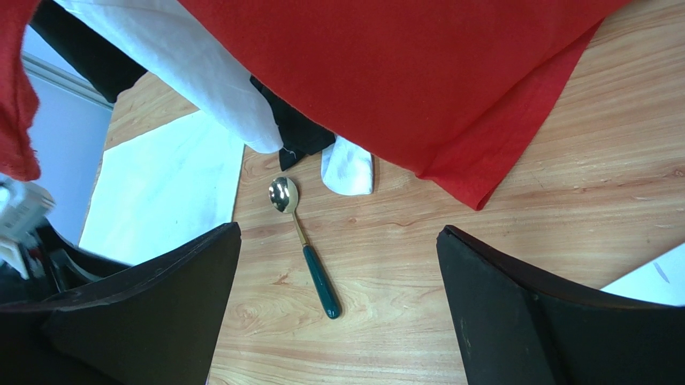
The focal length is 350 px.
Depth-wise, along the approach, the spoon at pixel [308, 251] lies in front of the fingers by 11.0 cm.
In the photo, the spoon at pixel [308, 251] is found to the left of the gripper.
